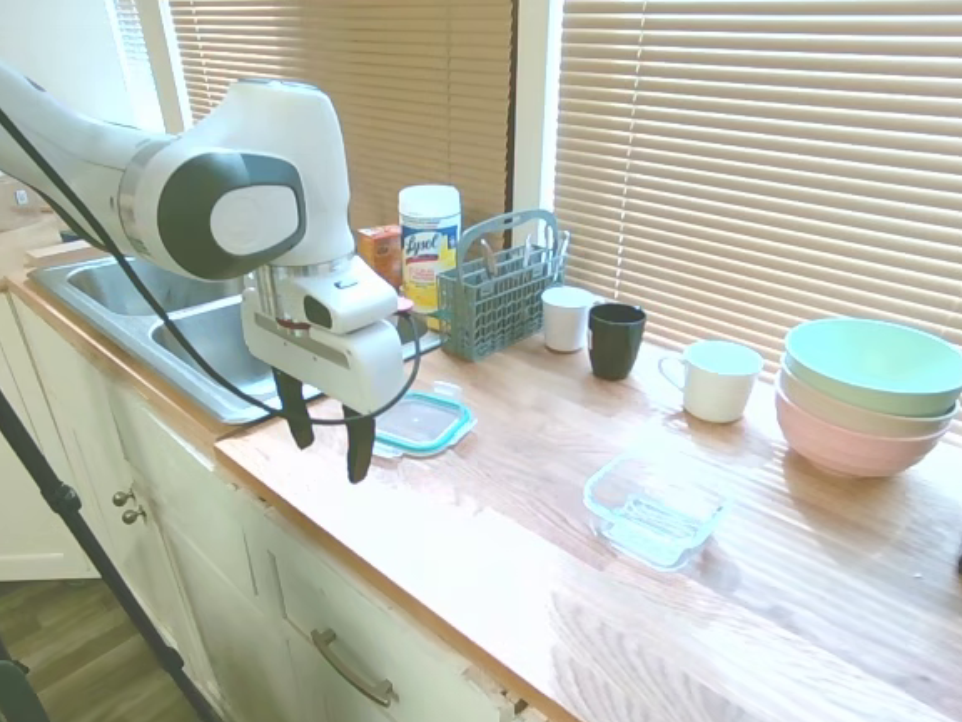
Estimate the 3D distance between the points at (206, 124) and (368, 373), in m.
0.212
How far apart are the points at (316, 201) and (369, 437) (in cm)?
22.4
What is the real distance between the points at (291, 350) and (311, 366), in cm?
3.0
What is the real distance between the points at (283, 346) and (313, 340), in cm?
5.1
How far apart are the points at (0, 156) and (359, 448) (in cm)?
34.5
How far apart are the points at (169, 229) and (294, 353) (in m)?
0.196
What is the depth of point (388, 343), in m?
0.542
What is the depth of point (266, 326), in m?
0.622
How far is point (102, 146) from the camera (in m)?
0.464
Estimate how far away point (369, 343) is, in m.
0.530
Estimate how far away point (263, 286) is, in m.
0.545
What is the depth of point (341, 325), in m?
0.513
